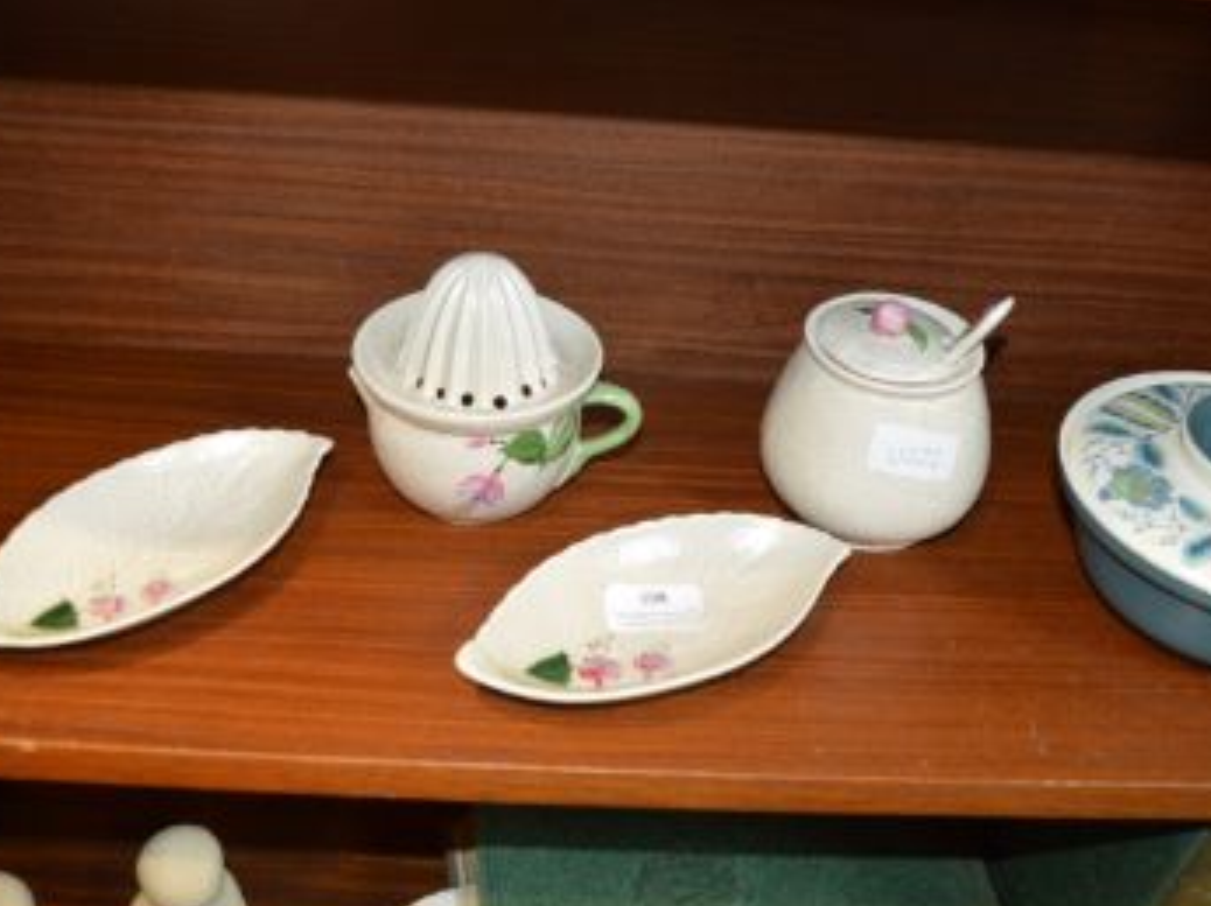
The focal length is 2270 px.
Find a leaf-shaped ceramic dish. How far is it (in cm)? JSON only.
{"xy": [652, 606], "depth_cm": 114.7}
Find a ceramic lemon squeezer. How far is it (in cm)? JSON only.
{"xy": [484, 393], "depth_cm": 111.5}
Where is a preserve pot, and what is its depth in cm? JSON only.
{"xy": [880, 421], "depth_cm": 112.5}
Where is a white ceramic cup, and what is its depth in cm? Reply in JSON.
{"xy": [491, 453], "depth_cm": 112.7}
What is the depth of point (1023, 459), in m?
1.285
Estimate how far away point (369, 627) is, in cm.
111.6
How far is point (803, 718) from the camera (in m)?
1.099
